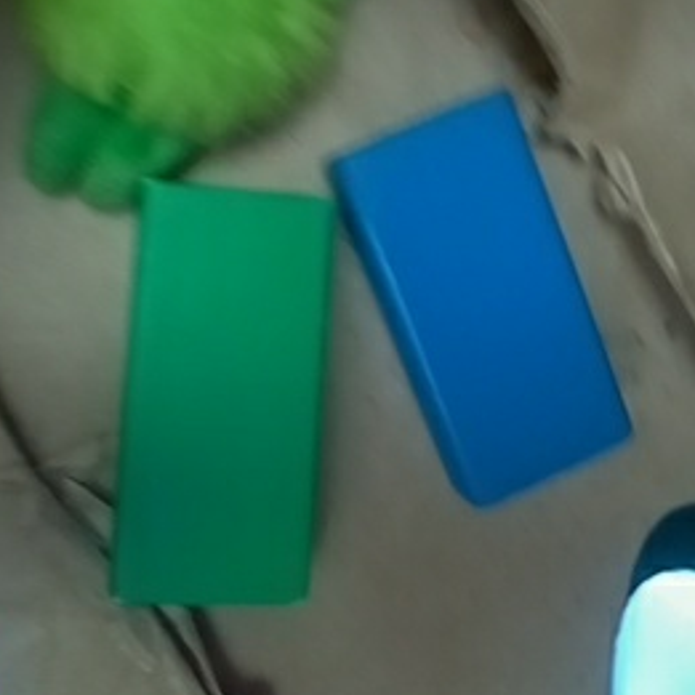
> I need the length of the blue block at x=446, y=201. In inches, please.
Estimated 2.3 inches.
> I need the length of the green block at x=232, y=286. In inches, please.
Estimated 2.4 inches.
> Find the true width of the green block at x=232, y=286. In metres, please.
I'd estimate 0.028 metres.
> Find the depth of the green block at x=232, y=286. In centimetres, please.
Depth: 12.9 centimetres.
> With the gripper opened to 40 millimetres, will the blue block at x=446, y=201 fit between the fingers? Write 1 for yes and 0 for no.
1
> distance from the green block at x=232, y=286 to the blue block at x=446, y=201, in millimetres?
approx 35 millimetres
